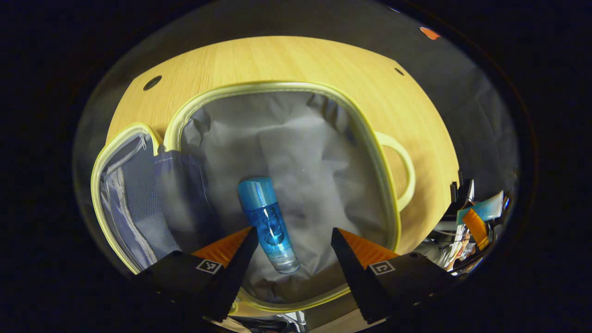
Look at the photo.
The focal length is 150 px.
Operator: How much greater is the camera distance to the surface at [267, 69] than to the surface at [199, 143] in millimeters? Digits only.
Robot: 50
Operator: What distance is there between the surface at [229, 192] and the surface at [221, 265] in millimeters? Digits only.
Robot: 115
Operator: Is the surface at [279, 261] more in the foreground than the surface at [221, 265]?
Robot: No
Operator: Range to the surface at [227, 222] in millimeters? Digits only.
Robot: 157
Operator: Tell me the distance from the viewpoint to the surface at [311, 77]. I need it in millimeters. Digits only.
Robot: 235
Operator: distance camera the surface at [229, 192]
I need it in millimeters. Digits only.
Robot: 166
